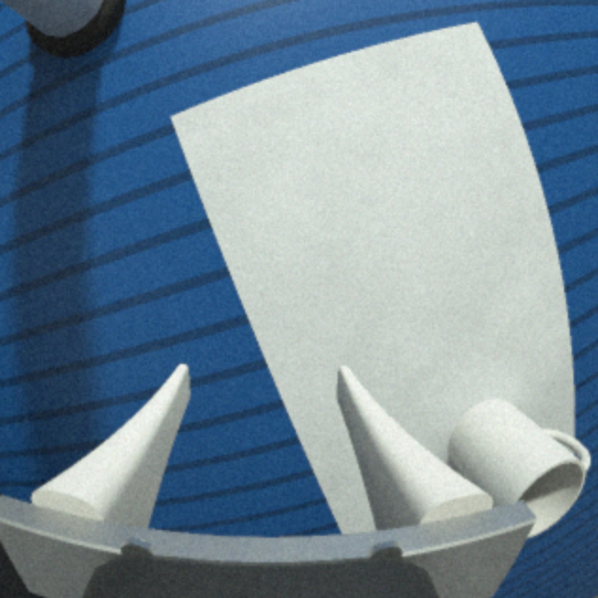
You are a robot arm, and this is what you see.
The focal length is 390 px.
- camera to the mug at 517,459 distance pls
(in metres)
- 0.248 m
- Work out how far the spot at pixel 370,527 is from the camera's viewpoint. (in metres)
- 0.352 m
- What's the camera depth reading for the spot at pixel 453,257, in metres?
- 0.298 m
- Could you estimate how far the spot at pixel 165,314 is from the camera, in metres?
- 0.289 m
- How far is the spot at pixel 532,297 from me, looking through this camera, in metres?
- 0.313 m
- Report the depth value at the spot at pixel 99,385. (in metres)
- 0.298 m
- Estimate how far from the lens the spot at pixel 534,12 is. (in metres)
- 0.257 m
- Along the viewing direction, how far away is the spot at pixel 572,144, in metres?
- 0.287 m
